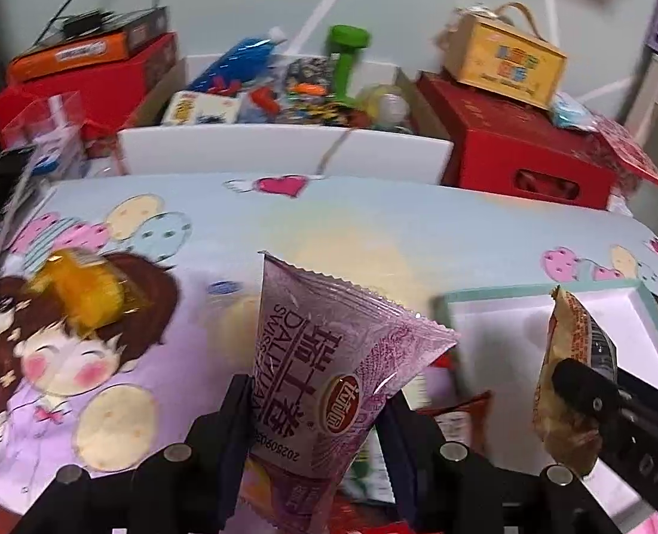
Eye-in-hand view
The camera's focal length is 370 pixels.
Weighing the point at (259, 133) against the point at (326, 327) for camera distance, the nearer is the point at (326, 327).
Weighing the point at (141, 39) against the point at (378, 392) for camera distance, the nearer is the point at (378, 392).
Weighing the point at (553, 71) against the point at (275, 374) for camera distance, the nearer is the point at (275, 374).
